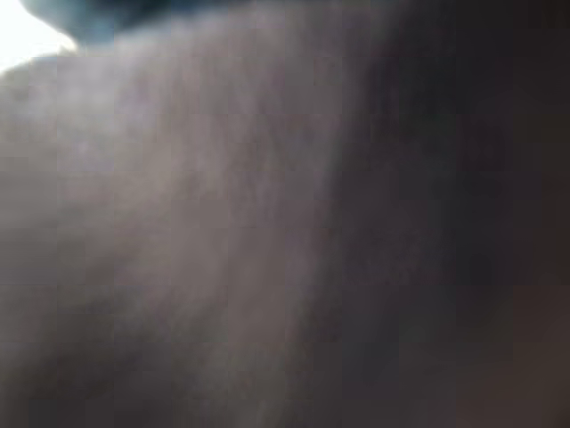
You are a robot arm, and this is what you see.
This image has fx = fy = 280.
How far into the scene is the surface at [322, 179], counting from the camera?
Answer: It's about 6.8 centimetres away.
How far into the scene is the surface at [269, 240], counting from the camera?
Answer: It's about 6.6 centimetres away.
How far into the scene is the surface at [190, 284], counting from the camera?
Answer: It's about 6.3 centimetres away.
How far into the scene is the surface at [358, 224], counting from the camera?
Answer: It's about 6.4 centimetres away.
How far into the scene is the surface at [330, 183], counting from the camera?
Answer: It's about 6.8 centimetres away.
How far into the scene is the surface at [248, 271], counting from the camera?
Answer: It's about 6.4 centimetres away.
